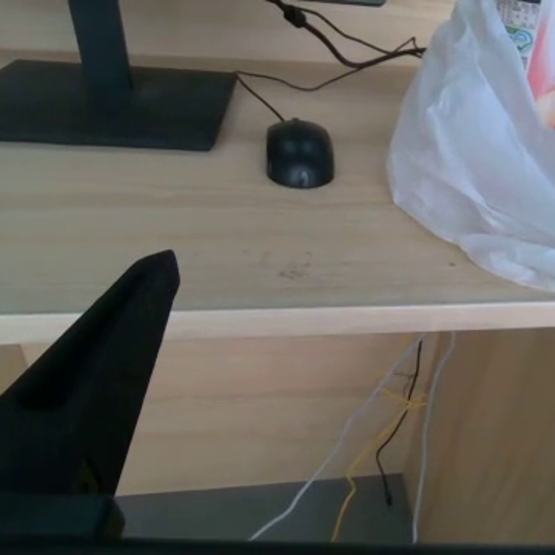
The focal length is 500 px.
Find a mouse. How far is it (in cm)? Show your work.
Location: (298, 139)
Opposite edges: (267, 154), (332, 154)
Size in pixels = 332 − 267 = 65 px
True size ≈ 4.8 cm
Depth = focal length × true size ÷ size in pixels = 500 × 4.8 ÷ 65 = 36.9 cm
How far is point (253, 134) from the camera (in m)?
0.436
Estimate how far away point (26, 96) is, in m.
0.437
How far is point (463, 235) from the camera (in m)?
0.306
